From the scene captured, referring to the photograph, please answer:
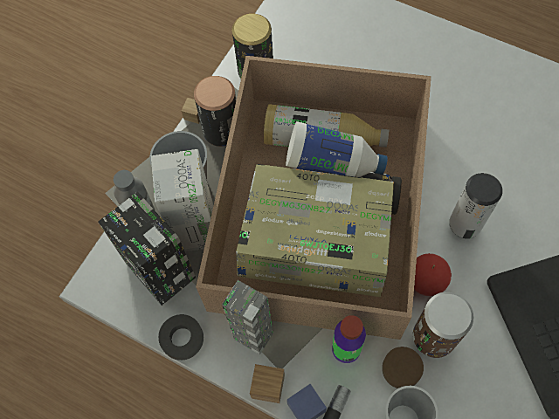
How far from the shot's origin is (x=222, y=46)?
2.04m

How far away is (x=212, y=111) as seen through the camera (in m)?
1.09

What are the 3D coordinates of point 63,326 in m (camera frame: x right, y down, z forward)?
(-0.531, 0.286, 1.704)

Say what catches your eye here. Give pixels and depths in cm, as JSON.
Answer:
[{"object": "bottle", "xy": [348, 340], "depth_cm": 94.1}, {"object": "can", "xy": [215, 108], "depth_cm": 109.1}]

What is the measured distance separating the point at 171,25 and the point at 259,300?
139.8 centimetres

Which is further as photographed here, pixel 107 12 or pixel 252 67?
pixel 107 12

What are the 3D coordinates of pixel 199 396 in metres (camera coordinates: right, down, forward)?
(-0.187, 0.438, 1.623)

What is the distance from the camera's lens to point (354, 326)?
0.93m

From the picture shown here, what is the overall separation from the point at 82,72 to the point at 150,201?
1047mm

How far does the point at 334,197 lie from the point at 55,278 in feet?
3.28

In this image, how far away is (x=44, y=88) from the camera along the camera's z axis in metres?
2.00

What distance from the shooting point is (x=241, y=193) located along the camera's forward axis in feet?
3.80

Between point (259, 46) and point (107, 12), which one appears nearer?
point (259, 46)

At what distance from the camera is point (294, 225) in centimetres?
98.6

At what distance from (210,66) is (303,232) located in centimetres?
115.2

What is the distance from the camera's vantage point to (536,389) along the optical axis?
100.8cm

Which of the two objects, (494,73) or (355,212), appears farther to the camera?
(494,73)

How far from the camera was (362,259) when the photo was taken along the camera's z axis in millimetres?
953
